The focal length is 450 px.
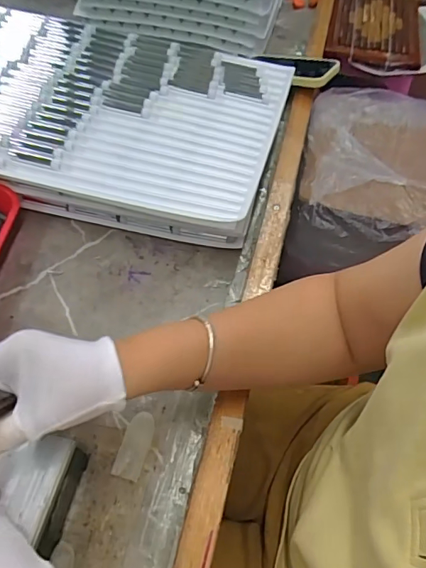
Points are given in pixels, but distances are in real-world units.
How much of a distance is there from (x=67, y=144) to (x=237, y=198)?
0.208m

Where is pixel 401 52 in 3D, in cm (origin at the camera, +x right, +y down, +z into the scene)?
(48.9, -59.2, 121.6)

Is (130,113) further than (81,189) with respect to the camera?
Yes

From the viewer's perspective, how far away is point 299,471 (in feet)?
1.478

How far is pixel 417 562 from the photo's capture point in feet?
0.643

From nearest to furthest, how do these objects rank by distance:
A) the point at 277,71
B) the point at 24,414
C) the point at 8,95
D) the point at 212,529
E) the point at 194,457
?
the point at 24,414 < the point at 212,529 < the point at 194,457 < the point at 8,95 < the point at 277,71

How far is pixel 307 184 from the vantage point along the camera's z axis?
0.900m

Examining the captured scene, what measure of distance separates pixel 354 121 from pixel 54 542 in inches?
39.65

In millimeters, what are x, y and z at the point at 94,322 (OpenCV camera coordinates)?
(-124, 44, 463)

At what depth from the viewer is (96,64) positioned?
0.622 m

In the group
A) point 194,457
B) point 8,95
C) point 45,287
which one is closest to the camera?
point 194,457

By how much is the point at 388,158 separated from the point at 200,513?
2.913 ft

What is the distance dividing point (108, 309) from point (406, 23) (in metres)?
1.298

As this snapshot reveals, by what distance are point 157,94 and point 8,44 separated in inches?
8.73

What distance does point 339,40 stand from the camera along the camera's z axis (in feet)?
4.193

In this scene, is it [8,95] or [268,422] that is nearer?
[268,422]

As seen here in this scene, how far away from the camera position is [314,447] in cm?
45.0

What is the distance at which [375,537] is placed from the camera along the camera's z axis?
0.759ft

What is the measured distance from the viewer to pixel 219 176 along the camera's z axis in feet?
1.721

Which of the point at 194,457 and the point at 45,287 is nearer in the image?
the point at 194,457

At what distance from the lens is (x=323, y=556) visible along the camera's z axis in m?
0.281

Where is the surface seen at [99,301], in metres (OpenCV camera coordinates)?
(-0.123, 0.023, 0.482)

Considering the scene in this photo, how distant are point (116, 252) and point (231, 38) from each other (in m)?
0.449
